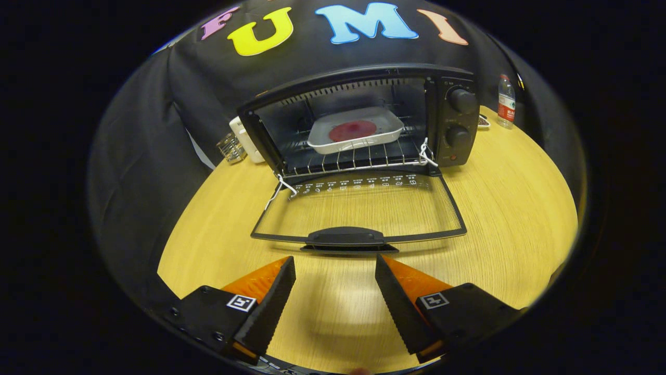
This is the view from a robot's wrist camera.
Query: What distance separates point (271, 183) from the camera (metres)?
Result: about 0.321 metres
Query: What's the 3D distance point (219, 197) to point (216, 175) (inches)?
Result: about 6.6 inches
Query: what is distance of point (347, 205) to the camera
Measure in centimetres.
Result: about 23.5 centimetres
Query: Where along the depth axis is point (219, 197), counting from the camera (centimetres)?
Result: about 34.0 centimetres
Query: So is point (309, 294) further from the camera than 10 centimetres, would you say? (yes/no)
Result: yes
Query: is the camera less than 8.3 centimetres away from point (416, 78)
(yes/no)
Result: no
